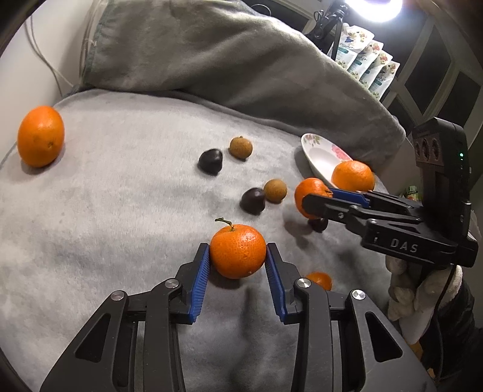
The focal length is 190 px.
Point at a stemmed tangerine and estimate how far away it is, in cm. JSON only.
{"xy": [237, 251], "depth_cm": 10.5}
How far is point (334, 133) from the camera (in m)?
0.388
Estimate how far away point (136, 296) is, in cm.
6.8
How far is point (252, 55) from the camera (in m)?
0.237
